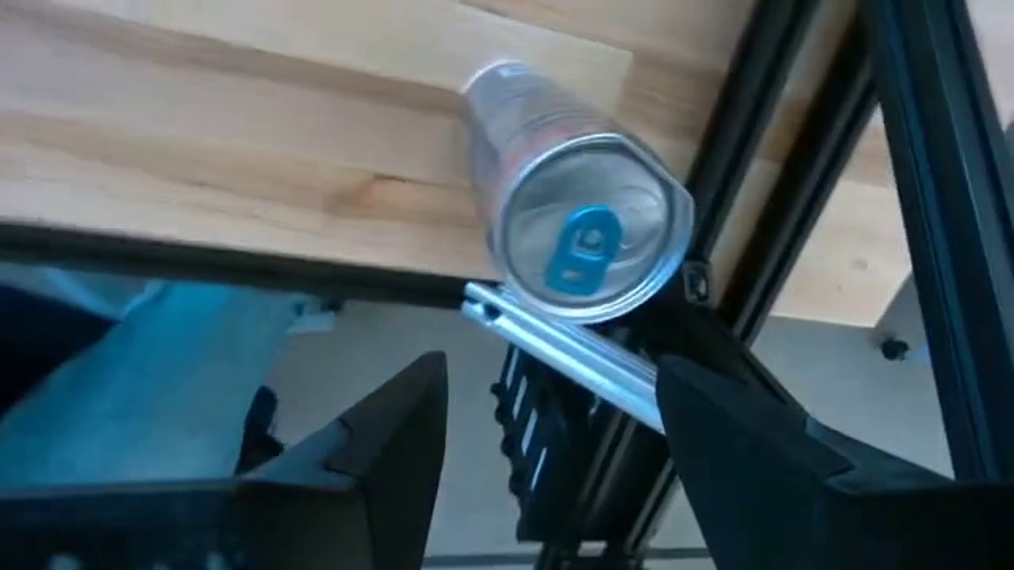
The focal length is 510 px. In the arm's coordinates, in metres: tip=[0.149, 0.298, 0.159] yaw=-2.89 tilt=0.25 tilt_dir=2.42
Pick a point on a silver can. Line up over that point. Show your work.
Silver can: at (587, 206)
Going straight down, the gripper lands at: (538, 287)
Gap right in the image ~ 0.013 m
Gap up in the image ~ 0.020 m
Image right, in the arm's axes = (cos(yaw), sin(yaw)) = (cos(-2.89), sin(-2.89)) = (-0.969, -0.249)
Image up, in the arm's axes = (-sin(yaw), cos(yaw)) = (0.249, -0.969)
Move = gap right * image right + gap up * image up = 0.013 * (-0.969, -0.249) + 0.020 * (0.249, -0.969) = (-0.008, -0.023) m
New position = tip + move = (0.149, 0.298) + (-0.008, -0.023) = (0.141, 0.275) m
Distance to move = sqrt((-0.008)**2 + (-0.023)**2) = 0.024 m
Lined up to begin with (within 0.02 m)? 0.024 >= 0.02, so no
